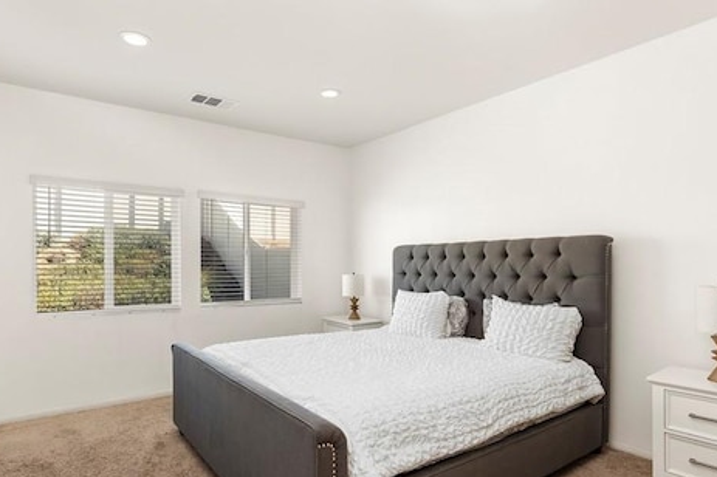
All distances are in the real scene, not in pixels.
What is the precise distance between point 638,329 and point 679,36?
1756 millimetres

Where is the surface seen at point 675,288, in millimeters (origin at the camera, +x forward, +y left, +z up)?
(2780, -1877, -311)

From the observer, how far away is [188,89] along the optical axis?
345 centimetres

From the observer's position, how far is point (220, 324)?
4234 mm

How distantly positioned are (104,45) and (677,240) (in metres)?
3.67

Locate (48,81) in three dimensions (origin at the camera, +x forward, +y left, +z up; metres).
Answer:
(3.23, 2.31, 1.16)

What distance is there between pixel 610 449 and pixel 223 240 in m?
3.58

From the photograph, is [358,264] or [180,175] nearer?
[180,175]

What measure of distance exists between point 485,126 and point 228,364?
9.17 feet

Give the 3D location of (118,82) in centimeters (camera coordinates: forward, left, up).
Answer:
(330, 181, 116)

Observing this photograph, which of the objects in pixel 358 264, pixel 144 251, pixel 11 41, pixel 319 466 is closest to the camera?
pixel 319 466

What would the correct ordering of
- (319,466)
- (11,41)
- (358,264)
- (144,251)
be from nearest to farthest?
1. (319,466)
2. (11,41)
3. (144,251)
4. (358,264)

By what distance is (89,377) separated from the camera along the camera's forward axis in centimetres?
349

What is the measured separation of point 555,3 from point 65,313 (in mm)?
3974

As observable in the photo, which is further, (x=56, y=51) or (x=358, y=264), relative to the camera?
(x=358, y=264)

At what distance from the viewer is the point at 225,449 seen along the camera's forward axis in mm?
2186

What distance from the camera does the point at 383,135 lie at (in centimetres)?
485

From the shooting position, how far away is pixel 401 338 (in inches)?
137

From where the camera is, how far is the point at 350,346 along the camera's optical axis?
10.2ft

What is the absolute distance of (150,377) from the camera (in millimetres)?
3806

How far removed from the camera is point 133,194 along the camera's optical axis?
382 cm

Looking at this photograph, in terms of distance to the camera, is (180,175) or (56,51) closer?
(56,51)

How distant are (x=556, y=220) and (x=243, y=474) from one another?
106 inches
